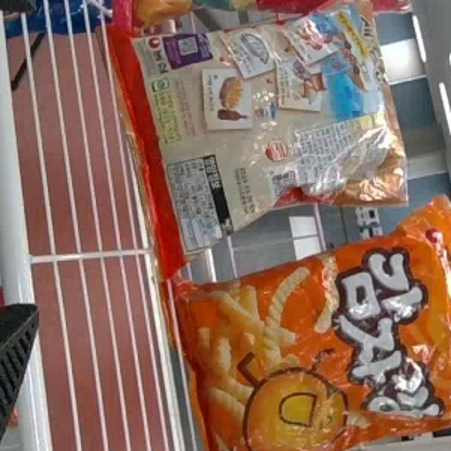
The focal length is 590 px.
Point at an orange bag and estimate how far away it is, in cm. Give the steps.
Position in the image: (331, 355)
Edge pixels: (302, 260), (360, 446)
Span in pixels = √((360 - 302)² + (446 - 260)²) = 195 px
Real span ≈ 13.6 cm
Distance from the camera = focal length · real span / span in pixels = 590 · 13.6 / 195 = 41.1 cm
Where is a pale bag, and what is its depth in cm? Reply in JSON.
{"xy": [271, 120], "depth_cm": 38.6}
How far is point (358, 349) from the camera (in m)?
0.40
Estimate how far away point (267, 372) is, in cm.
38.8
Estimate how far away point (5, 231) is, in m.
0.27
